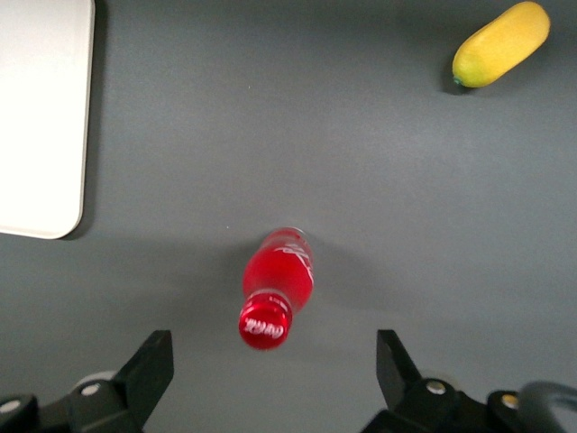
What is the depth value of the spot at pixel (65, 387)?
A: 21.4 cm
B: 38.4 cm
B

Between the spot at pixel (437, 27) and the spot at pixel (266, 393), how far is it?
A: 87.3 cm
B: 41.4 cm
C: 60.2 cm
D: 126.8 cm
B

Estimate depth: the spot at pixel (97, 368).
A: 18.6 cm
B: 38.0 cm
B

